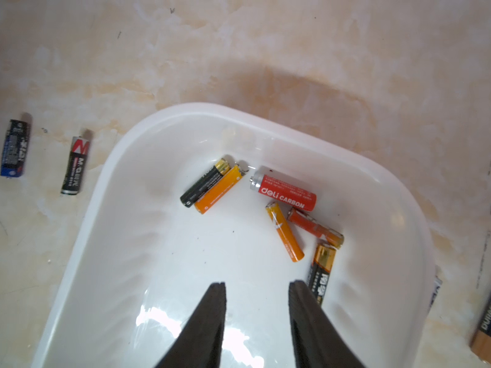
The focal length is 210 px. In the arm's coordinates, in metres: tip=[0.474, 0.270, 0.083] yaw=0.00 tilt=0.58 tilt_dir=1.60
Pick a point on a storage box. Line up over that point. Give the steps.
Storage box: at (137, 178)
Spot straight below the gripper: (257, 261)
Gap right in the picture ≈ -0.068 m
Gap up in the picture ≈ 0.054 m
Picture right, in the arm's axes = (cos(yaw), sin(yaw)) = (cos(0.00), sin(0.00)) = (1.000, 0.000)
Picture up, in the arm's axes = (-sin(yaw), cos(yaw)) = (0.000, 1.000)
Move = gap right × picture right + gap up × picture up = -0.068 × (1.000, 0.000) + 0.054 × (0.000, 1.000) = (-0.068, 0.054) m
New position = tip + move = (0.474, 0.270) + (-0.068, 0.054) = (0.406, 0.324) m
Distance to move = √((-0.068)² + 0.054²) = 0.087 m
Already lined up (within 0.02 m)? 0.087 ≥ 0.02, so no
